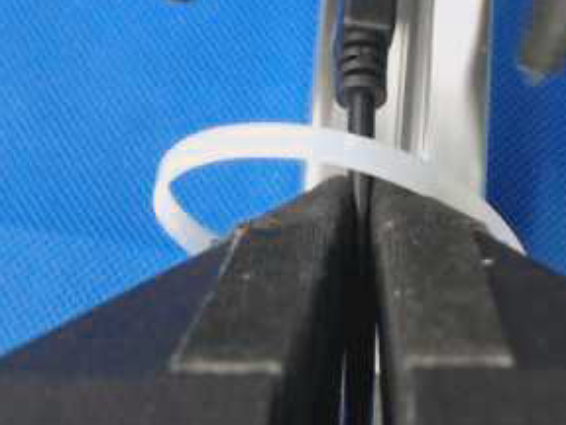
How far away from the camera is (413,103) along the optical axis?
0.703 ft

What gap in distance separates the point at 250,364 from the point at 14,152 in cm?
15.1

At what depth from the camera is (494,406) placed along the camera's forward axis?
0.288 ft

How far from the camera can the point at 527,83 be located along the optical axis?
0.797ft

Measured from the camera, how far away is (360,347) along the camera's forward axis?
135mm

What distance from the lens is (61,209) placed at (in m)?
0.233

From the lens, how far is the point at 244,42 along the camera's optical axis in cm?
24.6

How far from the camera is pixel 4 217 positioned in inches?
9.15

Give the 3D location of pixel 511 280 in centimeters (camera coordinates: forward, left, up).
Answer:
(11.2, -2.0, -0.6)

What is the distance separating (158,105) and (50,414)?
158 mm

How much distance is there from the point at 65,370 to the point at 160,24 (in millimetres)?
161

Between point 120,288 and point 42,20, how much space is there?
0.186ft

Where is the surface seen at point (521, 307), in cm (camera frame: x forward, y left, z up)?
(10.6, -2.0, -0.8)

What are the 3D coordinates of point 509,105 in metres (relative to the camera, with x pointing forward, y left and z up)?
(0.242, -0.043, 0.020)

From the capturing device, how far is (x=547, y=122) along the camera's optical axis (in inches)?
9.49

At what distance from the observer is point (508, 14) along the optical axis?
24.9 cm

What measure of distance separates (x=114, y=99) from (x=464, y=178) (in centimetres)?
7.2
